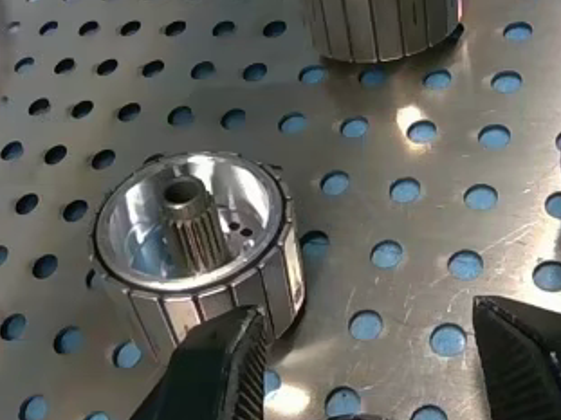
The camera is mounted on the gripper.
### Tell me if pixel (464, 65) is farther away than pixel (141, 56). Write 1 for yes and 0 for no.
0

### From the viewpoint of this shot, is pixel (341, 300) under 7.1cm away? Write 1 for yes and 0 for no.
0

### distance from camera to pixel (482, 8)?
about 22.5cm

### Is pixel (217, 228) or is pixel (385, 202) the farther one from the camera?
pixel (385, 202)

